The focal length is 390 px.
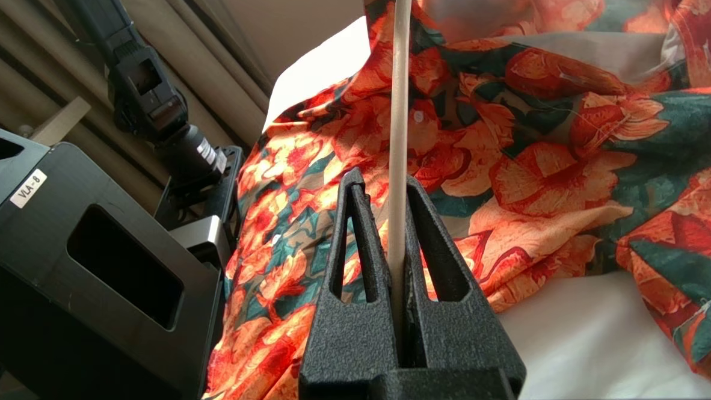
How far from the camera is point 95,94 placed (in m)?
1.662

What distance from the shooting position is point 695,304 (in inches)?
7.33

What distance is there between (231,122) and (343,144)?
118.9cm

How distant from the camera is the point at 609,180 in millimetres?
261

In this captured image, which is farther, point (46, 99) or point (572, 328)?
point (46, 99)

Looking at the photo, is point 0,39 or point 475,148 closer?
point 475,148

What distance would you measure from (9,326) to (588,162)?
0.464 metres

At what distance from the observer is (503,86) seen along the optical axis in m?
0.318

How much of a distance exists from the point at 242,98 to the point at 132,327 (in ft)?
4.240

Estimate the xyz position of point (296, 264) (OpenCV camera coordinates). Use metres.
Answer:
(-0.058, 0.063, 0.381)

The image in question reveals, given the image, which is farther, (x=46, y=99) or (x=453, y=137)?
(x=46, y=99)

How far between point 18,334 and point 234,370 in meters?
0.175

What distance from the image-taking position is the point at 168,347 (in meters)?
0.397

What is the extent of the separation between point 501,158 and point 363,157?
0.161 meters

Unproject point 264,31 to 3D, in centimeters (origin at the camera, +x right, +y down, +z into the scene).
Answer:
(-34.5, -63.7, 145.4)

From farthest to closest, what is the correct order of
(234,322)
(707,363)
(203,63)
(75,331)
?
(203,63) > (234,322) > (75,331) > (707,363)

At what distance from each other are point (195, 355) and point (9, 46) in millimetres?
1804

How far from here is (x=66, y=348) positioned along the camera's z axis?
32.8 cm

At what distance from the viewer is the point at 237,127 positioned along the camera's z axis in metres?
1.573

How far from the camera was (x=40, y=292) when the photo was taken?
0.949 feet

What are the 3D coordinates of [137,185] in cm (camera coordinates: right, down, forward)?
(-105.9, -7.1, 186.6)

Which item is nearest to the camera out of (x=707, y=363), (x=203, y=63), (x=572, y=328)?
(x=707, y=363)

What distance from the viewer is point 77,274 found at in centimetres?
32.5
